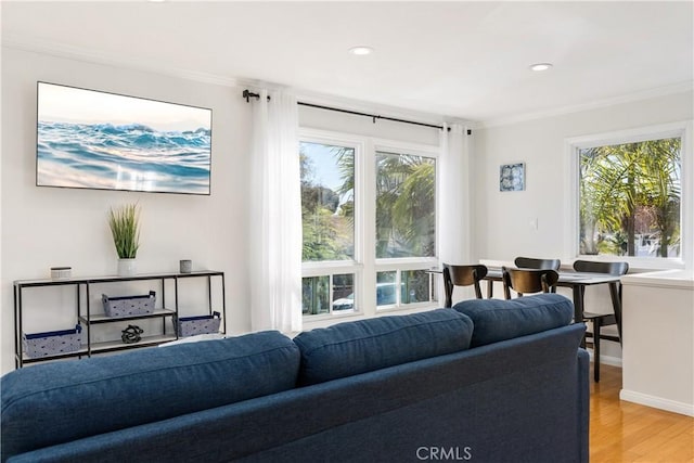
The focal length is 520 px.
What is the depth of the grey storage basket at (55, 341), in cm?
329.5
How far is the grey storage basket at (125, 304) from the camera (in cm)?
361.6
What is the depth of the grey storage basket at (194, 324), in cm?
391.0
